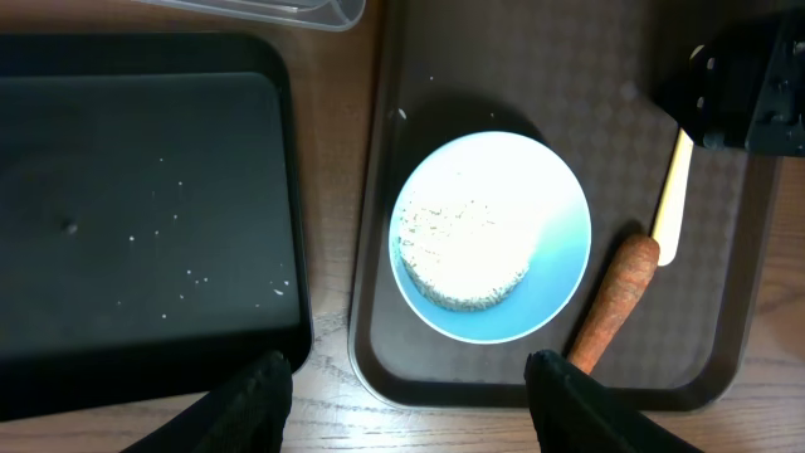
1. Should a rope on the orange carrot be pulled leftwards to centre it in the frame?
Yes.
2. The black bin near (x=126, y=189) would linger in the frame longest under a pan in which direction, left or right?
Left.
